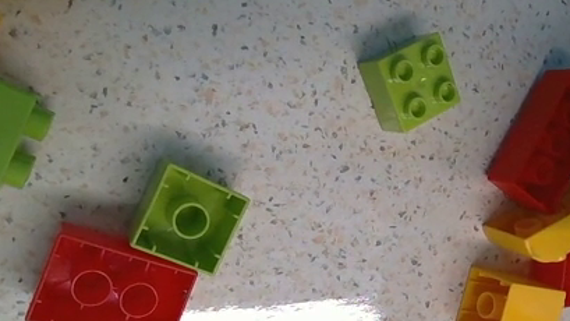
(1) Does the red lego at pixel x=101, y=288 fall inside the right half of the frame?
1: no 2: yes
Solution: 1: no
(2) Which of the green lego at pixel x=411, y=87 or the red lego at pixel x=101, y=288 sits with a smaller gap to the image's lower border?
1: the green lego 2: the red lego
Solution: 2: the red lego
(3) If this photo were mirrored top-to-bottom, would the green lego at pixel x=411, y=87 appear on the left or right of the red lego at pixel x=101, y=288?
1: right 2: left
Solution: 1: right
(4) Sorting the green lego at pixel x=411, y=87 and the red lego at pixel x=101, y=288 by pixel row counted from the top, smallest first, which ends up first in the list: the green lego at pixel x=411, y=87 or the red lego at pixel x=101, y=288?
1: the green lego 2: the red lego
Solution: 1: the green lego
